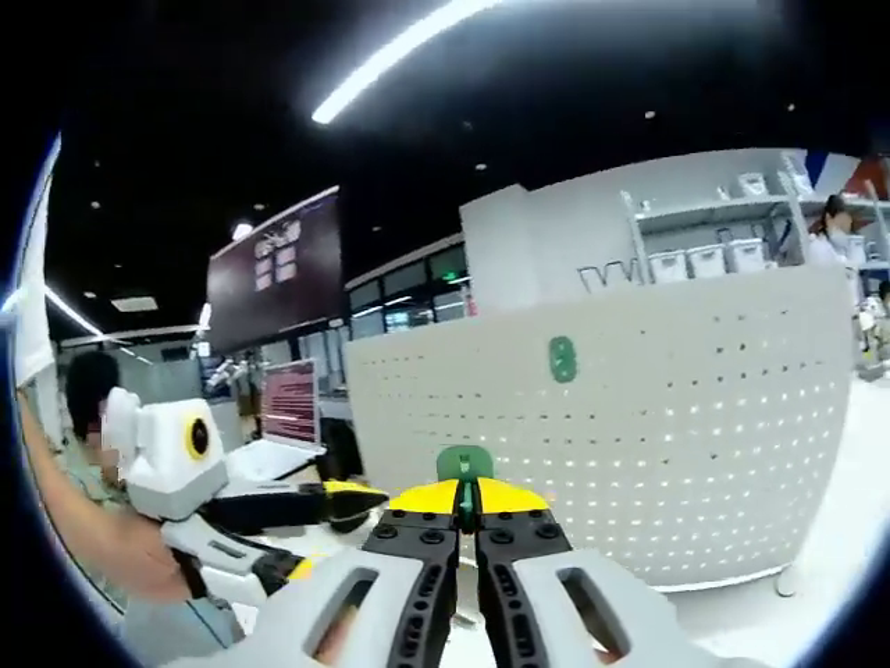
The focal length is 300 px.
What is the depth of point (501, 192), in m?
2.767
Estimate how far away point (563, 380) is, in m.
0.275
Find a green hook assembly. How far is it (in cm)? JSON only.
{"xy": [465, 465], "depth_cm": 12.4}
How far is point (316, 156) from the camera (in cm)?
187.9
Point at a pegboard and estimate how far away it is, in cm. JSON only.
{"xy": [626, 432], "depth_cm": 24.2}
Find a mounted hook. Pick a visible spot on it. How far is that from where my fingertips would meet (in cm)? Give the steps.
Where the fingertips would meet: at (487, 463), depth: about 12.8 cm
Mounted hook: at (563, 359), depth: about 27.4 cm
Ahead = object depth - fingertip depth = 27.4 - 12.8 = 14.6 cm
Right of the fingertips: about 8.7 cm
Down from the fingertips: about -3.9 cm
Distance = sqrt(ahead^2 + right^2 + down^2) = sqrt(14.6^2 + 8.7^2 + (-3.9)^2) = 17.4 cm
